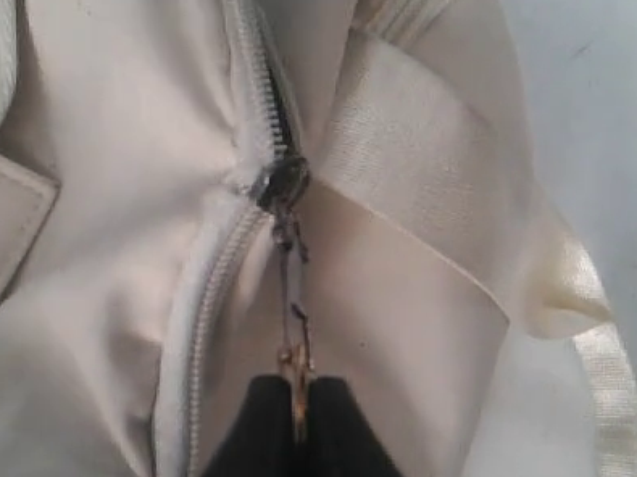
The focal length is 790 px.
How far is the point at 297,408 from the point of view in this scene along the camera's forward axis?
4.11 inches

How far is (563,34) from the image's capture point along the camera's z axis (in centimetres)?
33.5

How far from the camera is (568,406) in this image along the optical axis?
0.897ft

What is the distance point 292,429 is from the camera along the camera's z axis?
9.9 centimetres

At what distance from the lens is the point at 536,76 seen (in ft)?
1.08

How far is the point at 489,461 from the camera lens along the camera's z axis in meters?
0.27

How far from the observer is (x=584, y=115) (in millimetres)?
318

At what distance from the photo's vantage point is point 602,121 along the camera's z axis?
31.6cm

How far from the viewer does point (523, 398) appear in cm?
27.6
